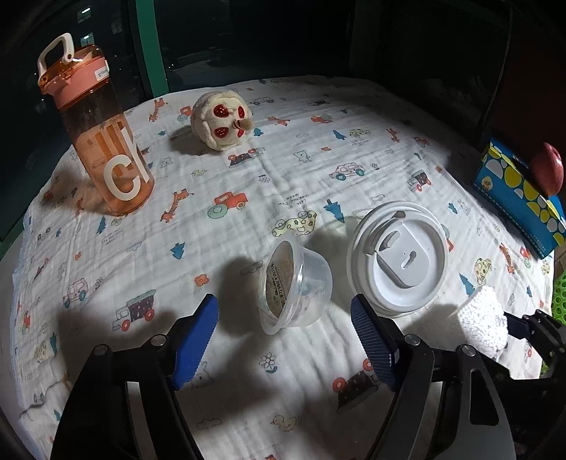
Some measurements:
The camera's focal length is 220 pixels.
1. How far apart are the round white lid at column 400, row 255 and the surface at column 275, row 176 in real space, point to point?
17.1 cm.
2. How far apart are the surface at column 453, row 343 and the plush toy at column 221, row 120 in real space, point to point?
35.7 cm.
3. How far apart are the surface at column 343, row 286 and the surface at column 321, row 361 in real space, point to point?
6.5 cm.
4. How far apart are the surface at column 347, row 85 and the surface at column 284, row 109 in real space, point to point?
25.9 cm.
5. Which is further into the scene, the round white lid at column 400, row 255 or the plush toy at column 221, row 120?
The plush toy.
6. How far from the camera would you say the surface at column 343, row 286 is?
17.6 cm.
